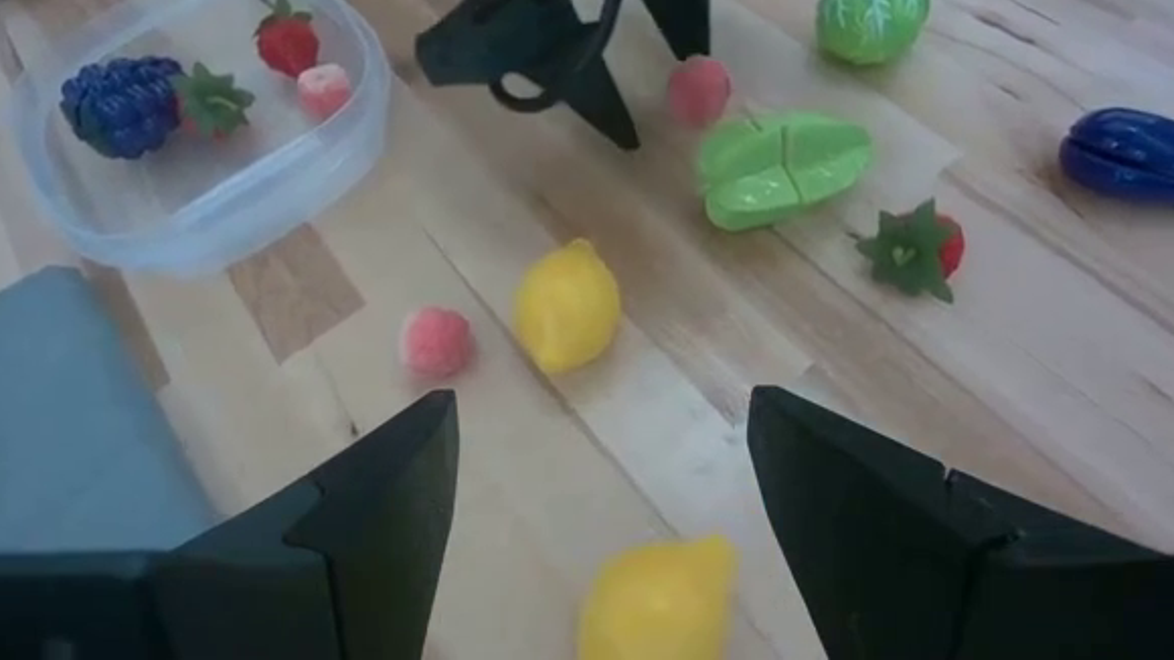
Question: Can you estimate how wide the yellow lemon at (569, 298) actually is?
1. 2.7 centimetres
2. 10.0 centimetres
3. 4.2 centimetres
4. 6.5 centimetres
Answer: 3.

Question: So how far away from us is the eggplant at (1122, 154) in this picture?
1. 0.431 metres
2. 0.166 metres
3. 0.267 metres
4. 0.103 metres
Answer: 3.

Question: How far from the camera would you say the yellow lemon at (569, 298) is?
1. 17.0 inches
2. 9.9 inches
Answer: 2.

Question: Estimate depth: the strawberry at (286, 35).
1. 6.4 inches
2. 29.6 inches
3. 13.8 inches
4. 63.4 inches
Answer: 3.

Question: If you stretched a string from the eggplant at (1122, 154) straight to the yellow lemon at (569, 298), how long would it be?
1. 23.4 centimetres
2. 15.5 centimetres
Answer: 1.

